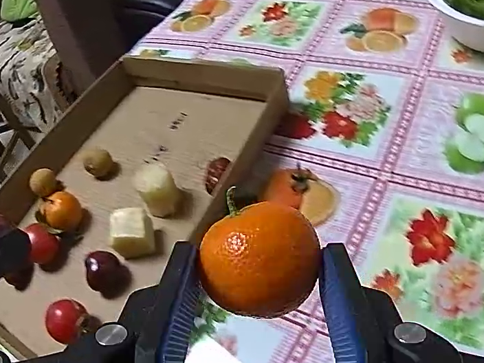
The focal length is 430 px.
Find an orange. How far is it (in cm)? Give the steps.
Location: (262, 254)
Edge pixels: (201, 241), (318, 274)
Apparent span = √((318 - 201)² + (274 - 241)²) = 122 px
Actual span ≈ 3.4 cm
Depth = focal length · actual span / apparent span = 430 · 3.4 / 122 = 12.0 cm
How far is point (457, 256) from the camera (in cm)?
24.0
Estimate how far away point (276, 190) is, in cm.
31.9
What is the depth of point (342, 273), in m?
0.10
